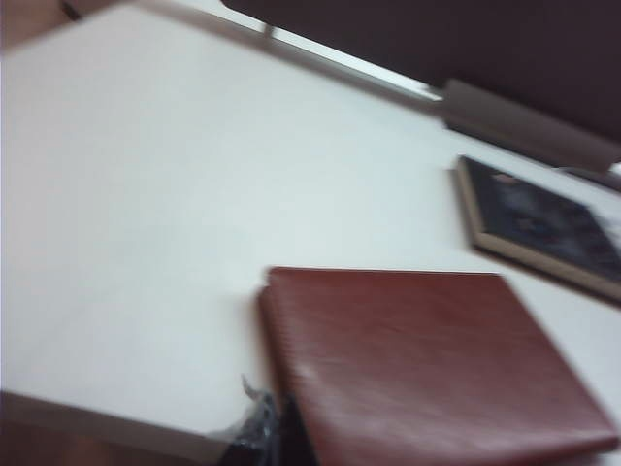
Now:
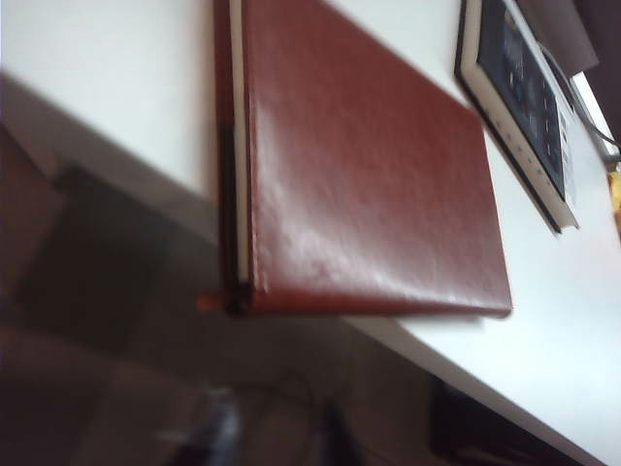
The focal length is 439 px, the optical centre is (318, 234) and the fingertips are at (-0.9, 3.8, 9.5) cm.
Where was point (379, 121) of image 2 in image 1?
[400, 331]
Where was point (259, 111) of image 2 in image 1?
[305, 370]
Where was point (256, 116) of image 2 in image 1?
[304, 375]
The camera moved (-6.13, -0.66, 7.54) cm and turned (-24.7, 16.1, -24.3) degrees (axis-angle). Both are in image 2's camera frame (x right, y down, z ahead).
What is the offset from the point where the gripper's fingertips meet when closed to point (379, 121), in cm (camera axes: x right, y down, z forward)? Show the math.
Match in image 1: (400, 331)
Lens distortion: small
With the camera's turn undone = (400, 331) rotated by (24.7, -16.1, 24.3) degrees = (271, 142)
Disparity in x = 271 - 379 = -108 px
Pixels from centre = 271 - 318 = -47 px
Depth = (focal length * move right - pixels from centre * move ahead) / disparity = (439 * (-6.13) - (-47) * 7.54) / (-108) = (-2691.07 - (-354.38)) / (-108) = -2336.69 / (-108) = 21.6 cm
Right of the camera = (x - centre x) * depth / focal length = (379 - 318) * 21.6 / 439 = 3.0 cm
Down from the camera = (y - centre y) * depth / focal length = (121 - 234) * 21.6 / 439 = -5.6 cm
Offset = (right, down, depth) - fingertips = (3.0, -5.6, 21.6) - (-0.9, 3.8, 9.5) = (3.9, -9.4, 12.1) cm
Between the fingers? no
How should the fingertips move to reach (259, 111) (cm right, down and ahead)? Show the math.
Match in image 1: (305, 370)
Lens distortion: small
With the camera's turn undone = (305, 370) rotated by (24.7, -16.1, 24.3) degrees = (165, 138)
Disparity in x = 165 - 259 = -94 px
Pixels from centre = 165 - 318 = -153 px
Depth = (focal length * move right - pixels from centre * move ahead) / disparity = (439 * (-6.13) - (-153) * 7.54) / (-94) = (-2691.07 - (-1153.62)) / (-94) = -1537.45 / (-94) = 16.4 cm
Right of the camera = (x - centre x) * depth / focal length = (259 - 318) * 16.4 / 439 = -2.2 cm
Down from the camera = (y - centre y) * depth / focal length = (111 - 234) * 16.4 / 439 = -4.6 cm
Offset = (right, down, depth) - fingertips = (-2.2, -4.6, 16.4) - (-0.9, 3.8, 9.5) = (-1.3, -8.4, 6.9) cm
Between the fingers? no
